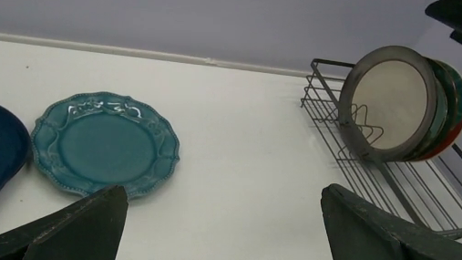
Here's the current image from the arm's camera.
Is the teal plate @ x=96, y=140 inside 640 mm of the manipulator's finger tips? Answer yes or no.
yes
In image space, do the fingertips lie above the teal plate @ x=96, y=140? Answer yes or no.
no
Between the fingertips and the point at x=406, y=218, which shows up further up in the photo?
the fingertips
